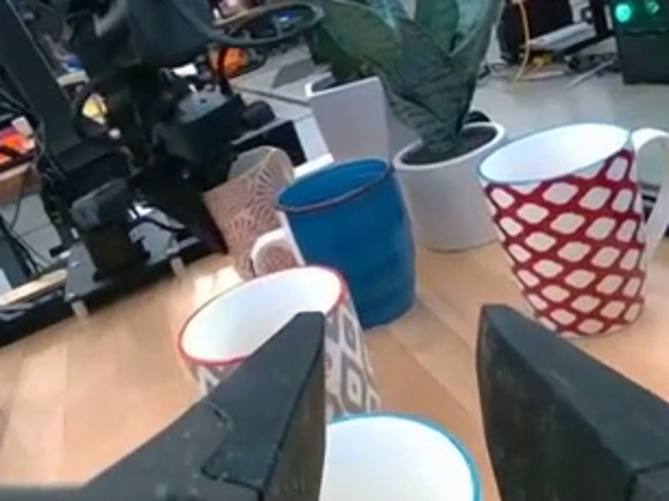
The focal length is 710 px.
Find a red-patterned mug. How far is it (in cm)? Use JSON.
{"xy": [558, 177], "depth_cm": 35.9}
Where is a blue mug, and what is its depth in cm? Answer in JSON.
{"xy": [345, 227], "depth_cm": 46.7}
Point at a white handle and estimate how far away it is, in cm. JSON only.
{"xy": [646, 136], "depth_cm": 39.0}
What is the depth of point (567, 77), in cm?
410.4
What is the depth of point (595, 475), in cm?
6.7
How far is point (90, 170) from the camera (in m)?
0.689
